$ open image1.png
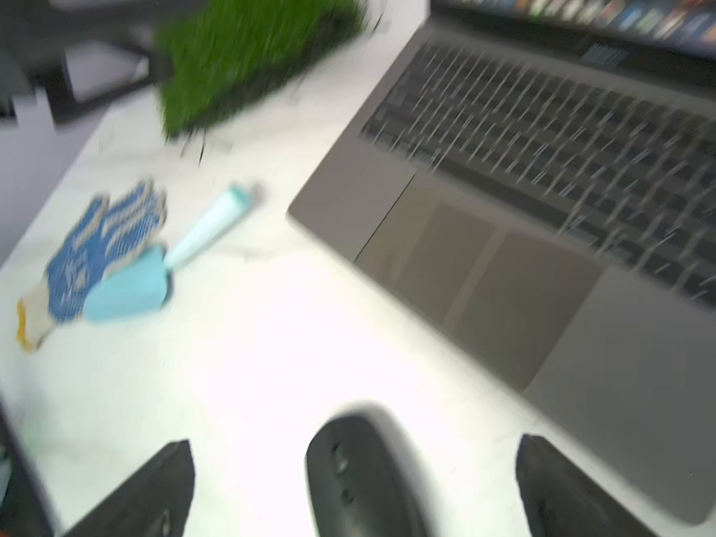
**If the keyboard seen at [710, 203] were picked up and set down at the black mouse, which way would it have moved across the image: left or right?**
left

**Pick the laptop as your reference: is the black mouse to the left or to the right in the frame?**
left

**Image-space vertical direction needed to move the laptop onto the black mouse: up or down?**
down

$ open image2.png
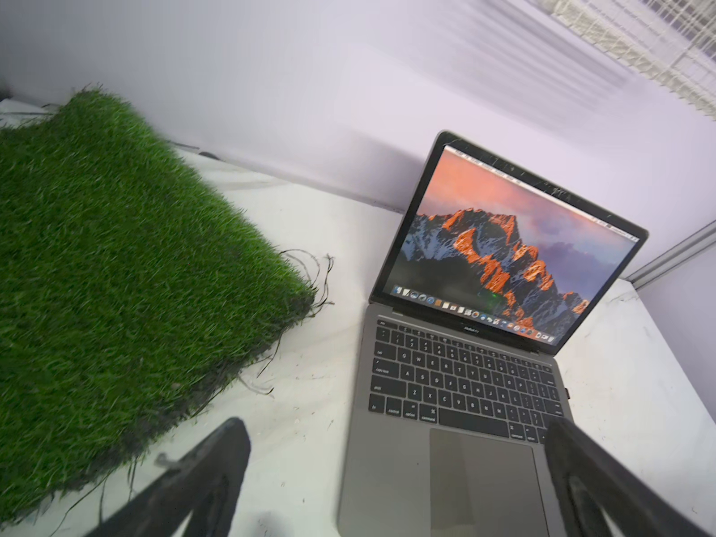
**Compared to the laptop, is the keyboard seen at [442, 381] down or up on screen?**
down

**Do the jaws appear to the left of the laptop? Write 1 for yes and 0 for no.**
1

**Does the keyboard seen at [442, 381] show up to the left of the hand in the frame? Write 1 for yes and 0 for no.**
0

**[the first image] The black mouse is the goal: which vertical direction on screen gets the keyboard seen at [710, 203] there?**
down

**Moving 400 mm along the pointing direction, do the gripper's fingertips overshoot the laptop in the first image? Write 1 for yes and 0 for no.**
1

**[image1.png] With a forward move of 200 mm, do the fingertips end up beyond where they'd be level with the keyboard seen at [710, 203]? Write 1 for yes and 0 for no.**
1

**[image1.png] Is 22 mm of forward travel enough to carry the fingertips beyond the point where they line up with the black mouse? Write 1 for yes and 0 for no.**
0

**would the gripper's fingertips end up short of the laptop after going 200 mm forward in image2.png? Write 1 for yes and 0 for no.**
1

